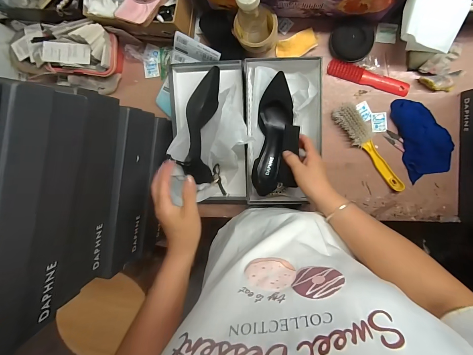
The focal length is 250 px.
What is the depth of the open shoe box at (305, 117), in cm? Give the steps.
Edges: (282, 58), (285, 205)
Real size across the view ≈ 32.3 cm
Size in pixels = √((285 - 282)² + (205 - 58)²) = 147 px
Depth = focal length × real size / size in pixels = 250 × 32.3 / 147 = 54.9 cm
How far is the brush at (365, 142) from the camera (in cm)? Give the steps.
Edges: (338, 107), (403, 190)
Real size across the view ≈ 24.2 cm
Size in pixels = √((403 - 338)² + (190 - 107)²) = 105 px
Depth = focal length × real size / size in pixels = 250 × 24.2 / 105 = 57.6 cm
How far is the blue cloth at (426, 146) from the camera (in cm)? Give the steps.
Edges: (407, 99), (434, 174)
Real size across the view ≈ 17.8 cm
Size in pixels = √((434 - 407)² + (174 - 99)²) = 80 px
Depth = focal length × real size / size in pixels = 250 × 17.8 / 80 = 55.6 cm
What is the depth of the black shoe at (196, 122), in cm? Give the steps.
Edges: (216, 66), (223, 194)
Real size across the view ≈ 27.6 cm
Size in pixels = √((223 - 216)² + (194 - 66)²) = 128 px
Depth = focal length × real size / size in pixels = 250 × 27.6 / 128 = 53.9 cm
